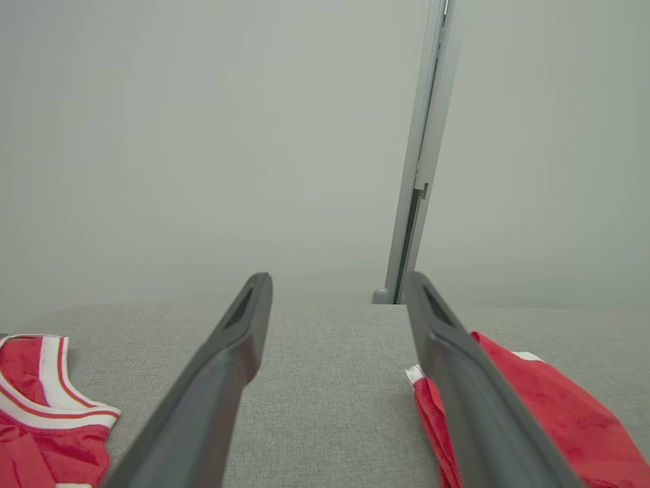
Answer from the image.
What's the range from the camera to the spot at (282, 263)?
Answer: 0.779 m
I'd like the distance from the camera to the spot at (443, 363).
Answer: 0.073 m
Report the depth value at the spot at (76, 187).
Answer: 0.699 m
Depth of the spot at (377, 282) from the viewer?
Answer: 0.809 m
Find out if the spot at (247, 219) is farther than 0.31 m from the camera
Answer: yep
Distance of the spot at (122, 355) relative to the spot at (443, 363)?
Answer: 0.372 m
